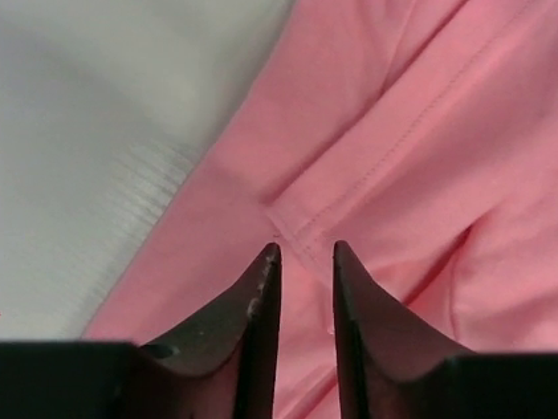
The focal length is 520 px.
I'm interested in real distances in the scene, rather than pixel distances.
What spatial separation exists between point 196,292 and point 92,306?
0.040 m

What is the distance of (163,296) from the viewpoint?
200 millimetres

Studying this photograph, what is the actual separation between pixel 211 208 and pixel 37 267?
0.221 ft

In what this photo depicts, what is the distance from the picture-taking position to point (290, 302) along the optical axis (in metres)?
0.203

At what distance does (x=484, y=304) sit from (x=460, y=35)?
0.100 m

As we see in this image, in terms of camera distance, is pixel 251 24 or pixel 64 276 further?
pixel 64 276

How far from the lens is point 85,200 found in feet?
0.624

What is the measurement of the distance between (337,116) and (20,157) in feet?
0.366

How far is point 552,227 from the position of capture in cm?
19.3

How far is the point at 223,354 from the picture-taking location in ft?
0.245

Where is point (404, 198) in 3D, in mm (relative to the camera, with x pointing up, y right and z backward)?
(4, 46, -189)

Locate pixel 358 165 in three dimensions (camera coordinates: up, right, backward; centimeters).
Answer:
(1.6, 2.9, -18.6)

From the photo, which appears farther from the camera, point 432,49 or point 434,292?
point 434,292

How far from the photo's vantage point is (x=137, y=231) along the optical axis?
19.5 centimetres

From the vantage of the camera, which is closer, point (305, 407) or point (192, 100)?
point (192, 100)

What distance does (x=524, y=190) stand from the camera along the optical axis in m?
0.189

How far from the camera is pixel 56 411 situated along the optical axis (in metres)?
0.033

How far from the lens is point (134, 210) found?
0.631 ft

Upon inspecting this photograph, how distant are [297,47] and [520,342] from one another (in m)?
0.138

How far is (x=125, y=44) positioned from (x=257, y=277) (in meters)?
0.104

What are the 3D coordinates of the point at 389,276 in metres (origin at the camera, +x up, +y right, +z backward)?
(-0.025, 0.042, -0.197)
